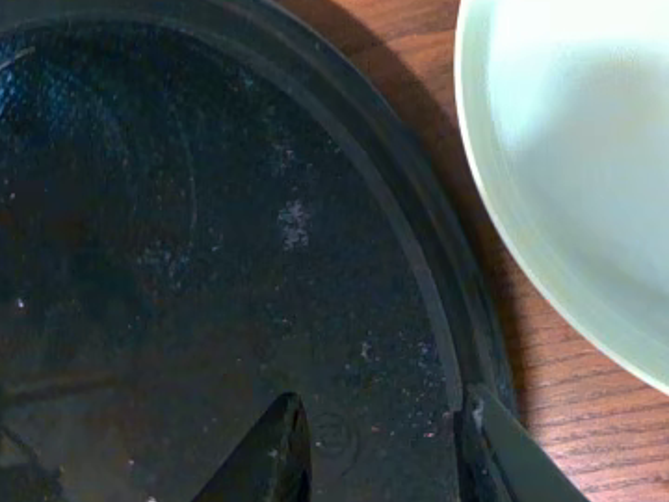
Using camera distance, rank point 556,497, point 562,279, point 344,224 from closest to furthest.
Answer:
point 556,497
point 562,279
point 344,224

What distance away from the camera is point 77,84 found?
9.33 inches

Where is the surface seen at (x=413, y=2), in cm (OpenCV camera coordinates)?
(2.7, -8.4, 19.9)

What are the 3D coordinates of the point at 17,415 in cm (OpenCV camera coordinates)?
(-12.0, 6.2, 23.8)

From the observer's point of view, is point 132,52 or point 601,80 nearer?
point 601,80

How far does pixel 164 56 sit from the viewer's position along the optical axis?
0.222 m

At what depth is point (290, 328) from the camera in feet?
0.659

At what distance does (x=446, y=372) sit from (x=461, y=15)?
10.3 centimetres

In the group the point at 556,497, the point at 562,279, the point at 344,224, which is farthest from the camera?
the point at 344,224

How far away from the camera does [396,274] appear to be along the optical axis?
0.190 meters

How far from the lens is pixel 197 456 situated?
209 mm

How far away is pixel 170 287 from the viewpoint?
0.219 metres

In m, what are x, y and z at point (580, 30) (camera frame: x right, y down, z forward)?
(0.074, -0.066, 0.172)

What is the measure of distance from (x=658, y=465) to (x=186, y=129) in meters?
0.185

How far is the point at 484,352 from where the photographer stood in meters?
0.176

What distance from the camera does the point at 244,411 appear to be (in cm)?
20.5

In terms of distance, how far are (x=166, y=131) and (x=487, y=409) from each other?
0.174 metres

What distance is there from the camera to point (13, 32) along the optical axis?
24.7cm

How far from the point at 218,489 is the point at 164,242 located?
0.163 m

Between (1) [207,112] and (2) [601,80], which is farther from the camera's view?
(1) [207,112]

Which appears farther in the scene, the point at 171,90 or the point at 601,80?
the point at 171,90

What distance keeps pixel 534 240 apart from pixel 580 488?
0.237ft

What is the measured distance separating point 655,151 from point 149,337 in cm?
17.7
